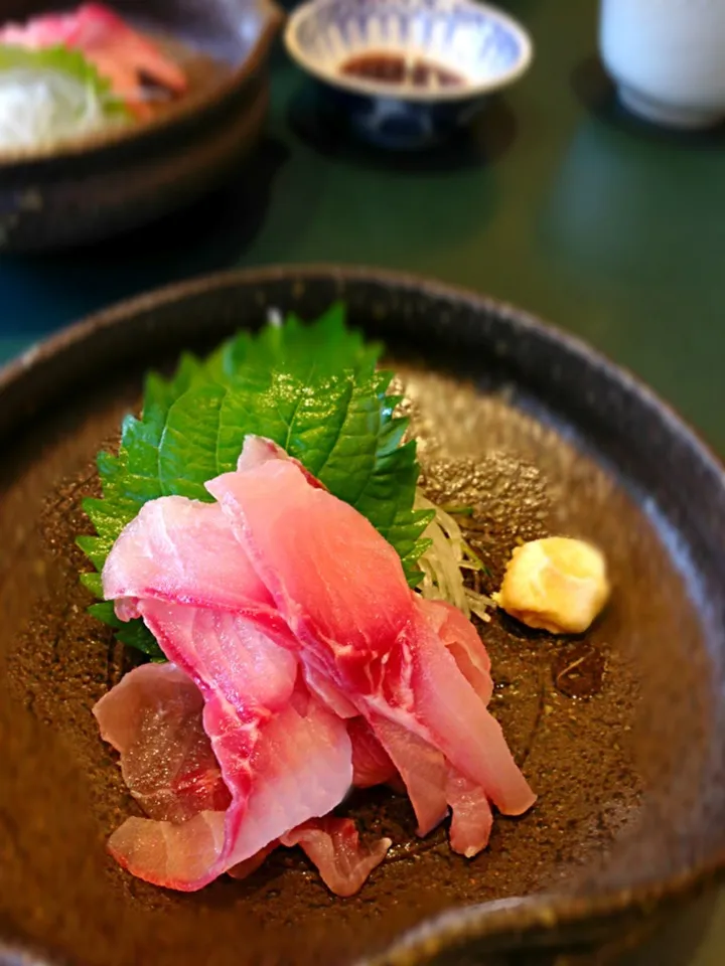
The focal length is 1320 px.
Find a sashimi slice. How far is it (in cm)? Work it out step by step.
Position in the image: (365, 620)
Endpoints: (241, 472), (525, 810)
Size in pixels = sqrt((525 - 241)^2 + (810 - 472)^2) = 441 px
Actual size: about 7.7 cm
Distance = focal length * actual size / size in pixels = 1320 * 7.7 / 441 = 23.0 cm
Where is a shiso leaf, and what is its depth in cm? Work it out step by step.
Position in the image: (277, 407)
Endpoints: (84, 500), (398, 400)
Size in pixels = sqrt((398 - 84)^2 + (500 - 400)^2) = 330 px
Actual size: about 6.4 cm
Distance = focal length * actual size / size in pixels = 1320 * 6.4 / 330 = 25.6 cm
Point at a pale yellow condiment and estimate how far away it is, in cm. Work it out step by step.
Position in the image: (555, 585)
Endpoints: (493, 595), (608, 580)
Size in pixels = sqrt((608 - 493)^2 + (595 - 580)^2) = 116 px
Actual size: about 2.2 cm
Distance = focal length * actual size / size in pixels = 1320 * 2.2 / 116 = 25.0 cm
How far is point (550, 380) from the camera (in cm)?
28.4
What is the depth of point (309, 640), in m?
0.224
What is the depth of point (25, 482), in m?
0.267
